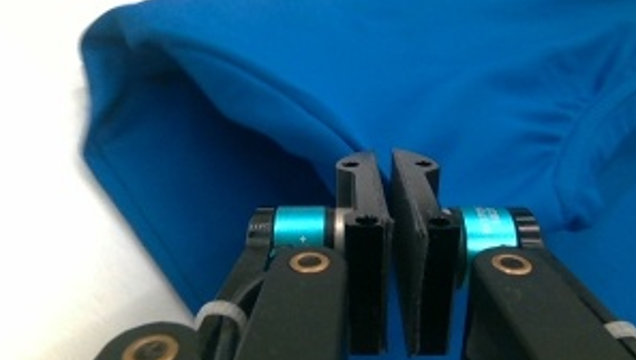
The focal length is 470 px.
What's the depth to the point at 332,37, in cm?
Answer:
Around 19.3 cm.
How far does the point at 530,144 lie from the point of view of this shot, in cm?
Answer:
Somewhere near 18.9 cm.
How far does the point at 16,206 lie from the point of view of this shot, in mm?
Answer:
Estimated at 153 mm.
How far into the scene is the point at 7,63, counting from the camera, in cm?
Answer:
Around 18.1 cm.
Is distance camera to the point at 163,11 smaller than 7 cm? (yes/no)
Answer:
no
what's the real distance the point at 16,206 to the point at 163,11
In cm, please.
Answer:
Somewhere around 8.0 cm.
